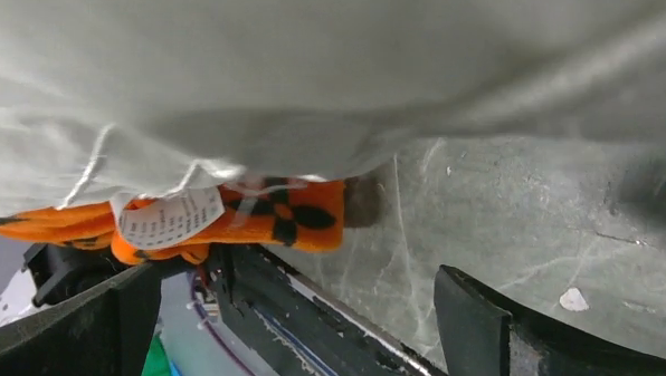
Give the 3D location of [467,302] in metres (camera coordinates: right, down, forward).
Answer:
(0.031, 0.027, 0.113)

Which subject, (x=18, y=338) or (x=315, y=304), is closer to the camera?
(x=18, y=338)

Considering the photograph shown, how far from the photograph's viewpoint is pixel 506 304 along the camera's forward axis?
104 mm

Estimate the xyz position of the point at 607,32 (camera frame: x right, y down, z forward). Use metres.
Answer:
(0.078, -0.044, 0.142)

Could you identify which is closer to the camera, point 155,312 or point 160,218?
point 155,312

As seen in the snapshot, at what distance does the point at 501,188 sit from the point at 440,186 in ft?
0.101

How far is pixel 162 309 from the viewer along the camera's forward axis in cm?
77.2

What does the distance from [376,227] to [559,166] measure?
11.0 cm

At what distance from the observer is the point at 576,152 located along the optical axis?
0.531 ft

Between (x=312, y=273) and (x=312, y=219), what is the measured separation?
100mm

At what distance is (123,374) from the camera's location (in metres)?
0.115

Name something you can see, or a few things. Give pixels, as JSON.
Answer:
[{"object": "pillow", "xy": [281, 51]}]

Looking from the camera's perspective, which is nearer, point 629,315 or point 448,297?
point 448,297

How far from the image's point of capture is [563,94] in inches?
6.22

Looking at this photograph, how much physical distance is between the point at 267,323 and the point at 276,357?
0.035 metres

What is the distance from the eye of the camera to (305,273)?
340mm

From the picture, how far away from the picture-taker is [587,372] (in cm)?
6.5

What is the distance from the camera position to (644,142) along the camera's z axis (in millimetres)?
145
